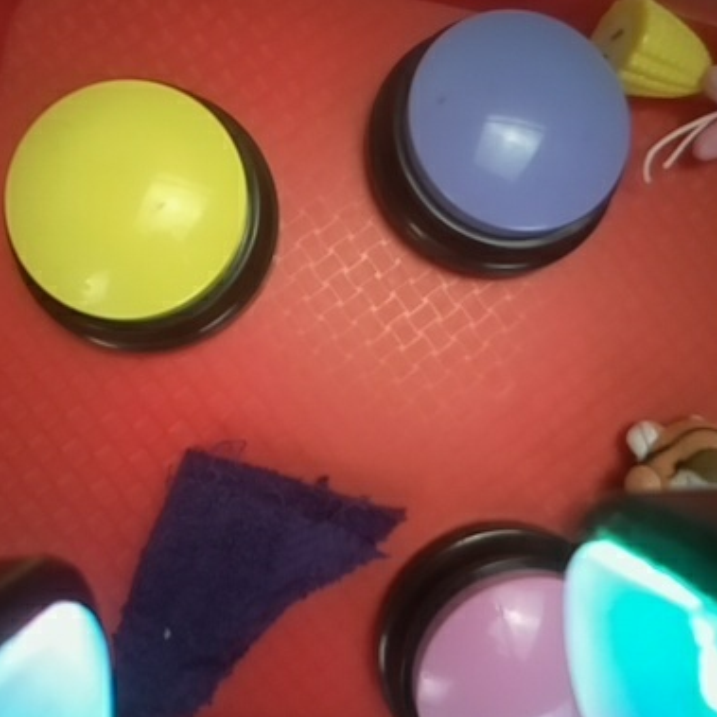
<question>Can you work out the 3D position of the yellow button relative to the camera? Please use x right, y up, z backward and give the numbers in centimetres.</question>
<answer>(-6.3, 5.2, -17.7)</answer>
